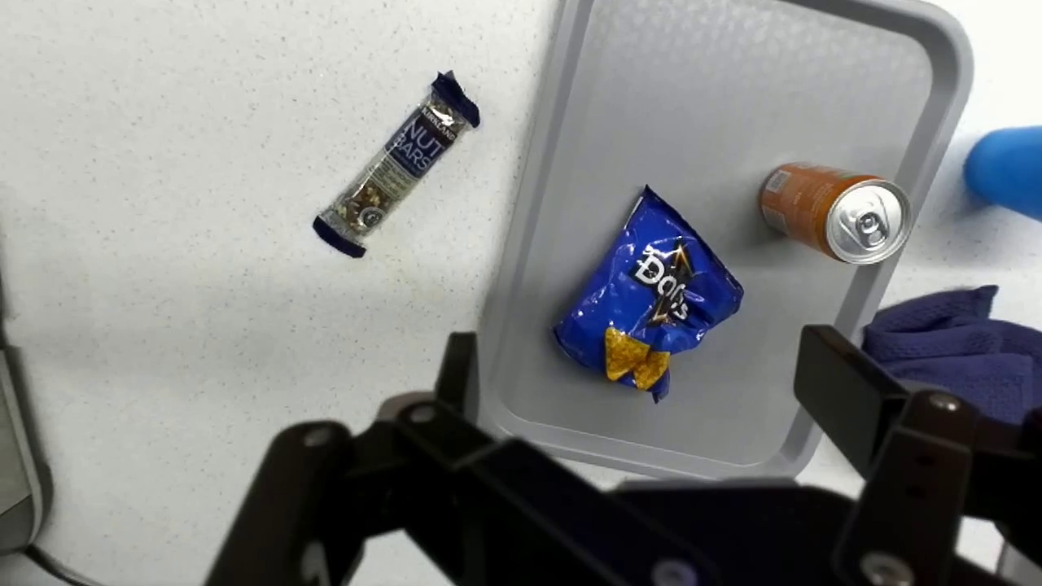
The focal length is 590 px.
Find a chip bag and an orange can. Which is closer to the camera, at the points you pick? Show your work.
Chip bag: pixel (663, 291), depth ≈ 44.3 cm
Orange can: pixel (837, 208), depth ≈ 36.8 cm
Comparison: 36.8 < 44.3
Answer: orange can
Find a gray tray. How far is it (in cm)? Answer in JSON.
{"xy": [703, 90], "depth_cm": 44.5}
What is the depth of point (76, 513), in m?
0.545
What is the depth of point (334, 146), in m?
0.456
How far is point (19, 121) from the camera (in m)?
0.447
